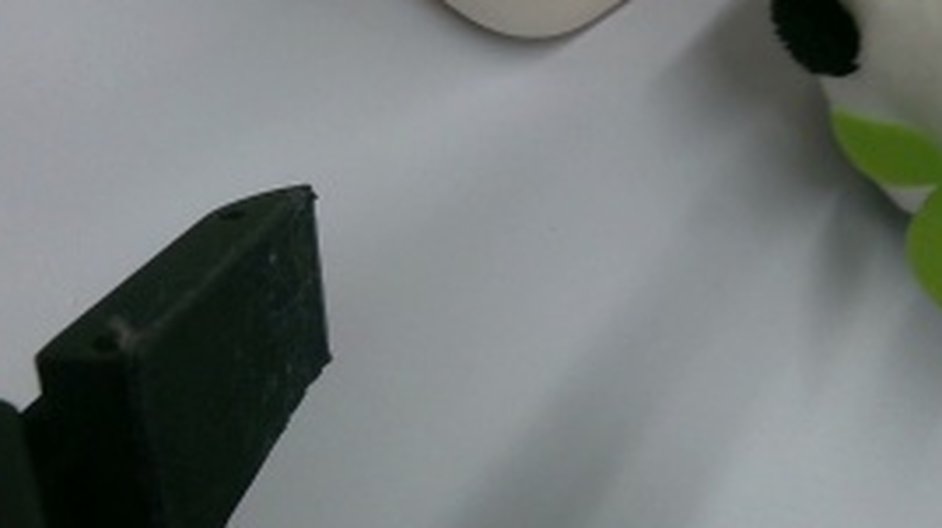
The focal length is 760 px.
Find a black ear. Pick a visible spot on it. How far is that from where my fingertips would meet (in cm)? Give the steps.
Where the fingertips would meet: at (650, 215), depth ≈ 11.2 cm
Black ear: at (814, 26), depth ≈ 17.9 cm
Forward = object depth − fingertip depth = 17.9 − 11.2 = 6.7 cm
Right of the fingertips ≈ 4.5 cm
Down from the fingertips ≈ -4.1 cm
Total distance = √(forward² + right² + down²) = √(6.7² + 4.5² + (-4.1)²) = 9.1 cm
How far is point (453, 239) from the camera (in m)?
0.202
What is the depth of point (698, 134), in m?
0.242
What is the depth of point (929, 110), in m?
0.178
